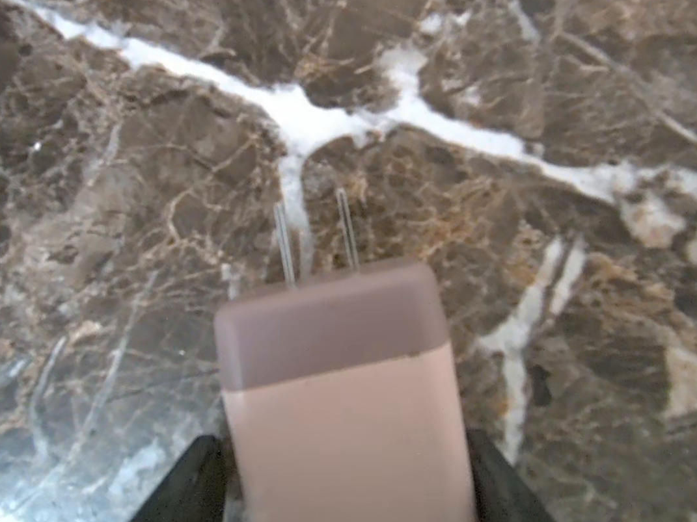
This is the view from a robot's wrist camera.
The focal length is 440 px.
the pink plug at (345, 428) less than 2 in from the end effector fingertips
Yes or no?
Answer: Yes
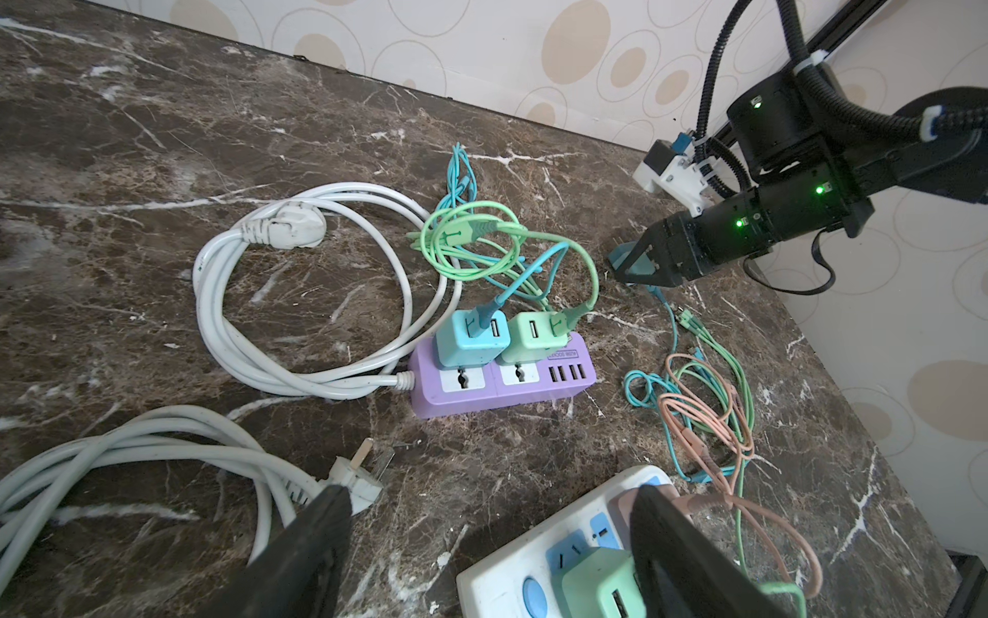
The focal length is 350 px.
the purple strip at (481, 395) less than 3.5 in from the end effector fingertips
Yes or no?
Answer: No
